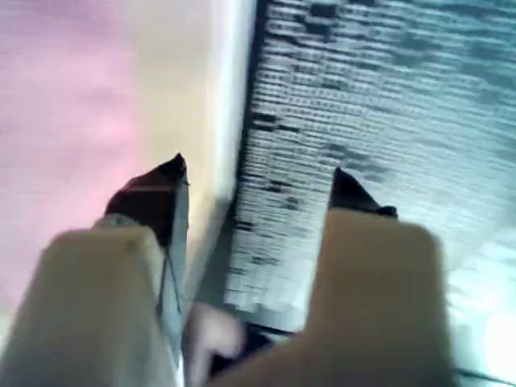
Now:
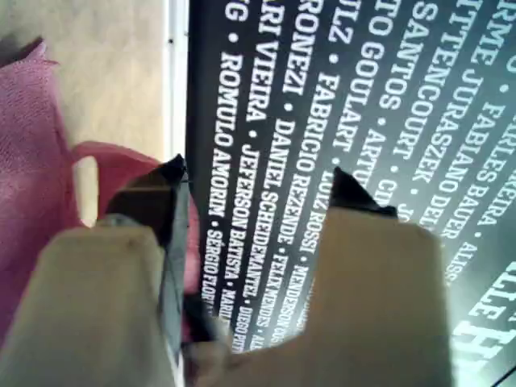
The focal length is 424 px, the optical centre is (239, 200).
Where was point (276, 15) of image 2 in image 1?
out of view
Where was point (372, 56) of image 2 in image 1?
out of view
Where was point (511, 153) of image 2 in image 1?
out of view
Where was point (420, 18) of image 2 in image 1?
out of view
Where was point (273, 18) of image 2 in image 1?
out of view
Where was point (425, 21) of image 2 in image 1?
out of view
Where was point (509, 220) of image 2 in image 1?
out of view
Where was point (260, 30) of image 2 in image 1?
out of view
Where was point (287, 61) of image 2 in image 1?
out of view
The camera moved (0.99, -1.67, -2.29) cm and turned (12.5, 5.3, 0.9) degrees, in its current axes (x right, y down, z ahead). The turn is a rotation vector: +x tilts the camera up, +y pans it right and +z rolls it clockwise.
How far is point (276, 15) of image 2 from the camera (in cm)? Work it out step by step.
Same point in image 1: out of view, so can't triangulate
Estimated depth ≈ 52.7 cm
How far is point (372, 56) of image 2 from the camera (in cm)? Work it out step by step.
Same point in image 1: out of view, so can't triangulate
Estimated depth ≈ 54.6 cm
